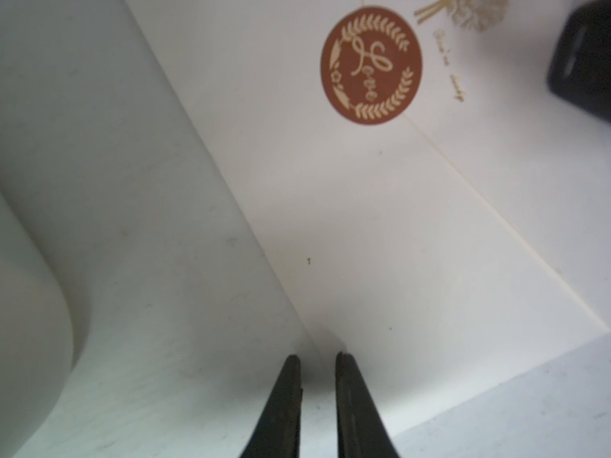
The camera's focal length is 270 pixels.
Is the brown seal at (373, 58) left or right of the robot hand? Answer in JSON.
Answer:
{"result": "right"}
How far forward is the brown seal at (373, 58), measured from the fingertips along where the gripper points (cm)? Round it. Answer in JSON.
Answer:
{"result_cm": 2}
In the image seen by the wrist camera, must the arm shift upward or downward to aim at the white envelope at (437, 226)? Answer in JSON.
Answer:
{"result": "up"}
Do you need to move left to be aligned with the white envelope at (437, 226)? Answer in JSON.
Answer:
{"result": false}
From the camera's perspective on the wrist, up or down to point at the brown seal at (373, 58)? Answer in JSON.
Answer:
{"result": "up"}
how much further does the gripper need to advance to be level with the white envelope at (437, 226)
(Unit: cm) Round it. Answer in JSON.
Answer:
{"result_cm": 1}
